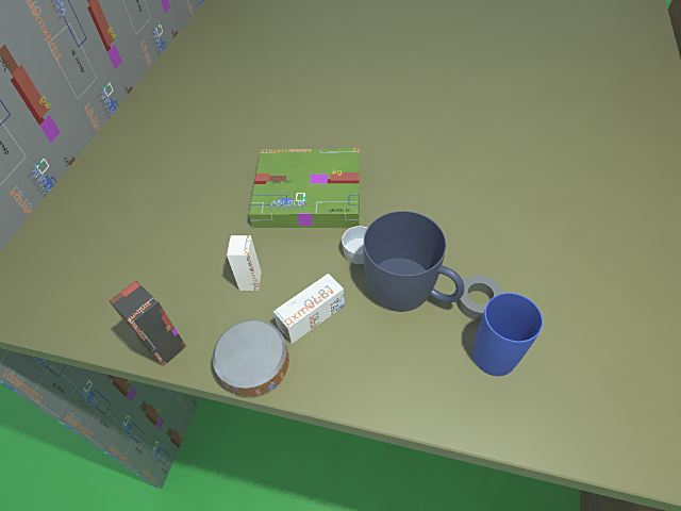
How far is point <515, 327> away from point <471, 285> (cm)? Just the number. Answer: 8.2
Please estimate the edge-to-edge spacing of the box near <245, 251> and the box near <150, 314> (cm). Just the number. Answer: 9.7
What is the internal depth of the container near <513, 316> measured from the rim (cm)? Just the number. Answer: 9.0
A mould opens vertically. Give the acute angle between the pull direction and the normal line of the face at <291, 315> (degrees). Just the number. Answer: 0
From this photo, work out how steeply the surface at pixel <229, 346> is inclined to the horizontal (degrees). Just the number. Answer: 0
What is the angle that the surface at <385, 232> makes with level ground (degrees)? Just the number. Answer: 88
